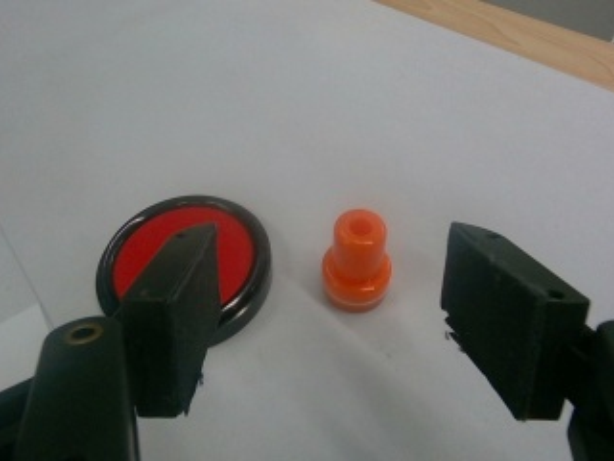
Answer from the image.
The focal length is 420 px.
Operator: Determine whether the spot at pixel (202, 95) or the spot at pixel (254, 254) is closer to the camera. Format: JSON
Robot: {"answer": "spot at pixel (254, 254)"}
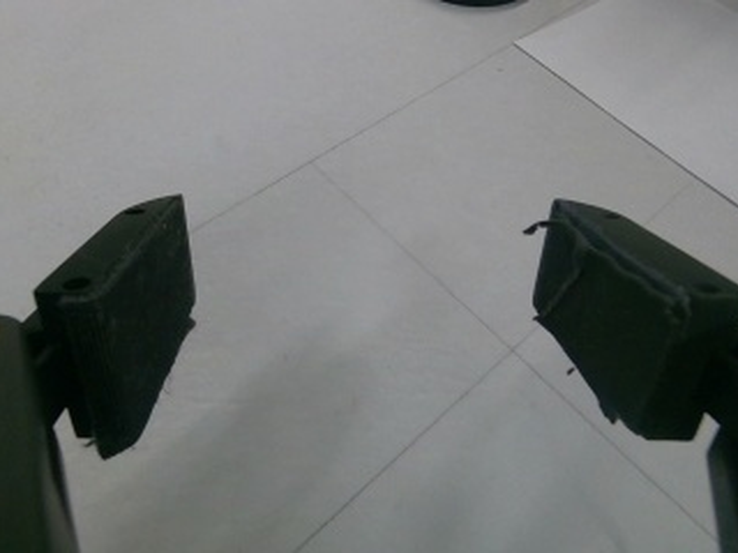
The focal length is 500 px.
Operator: Determine whether the spot at pixel (709, 376) or the spot at pixel (499, 335) is closer to the camera. Format: JSON
Robot: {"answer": "spot at pixel (709, 376)"}
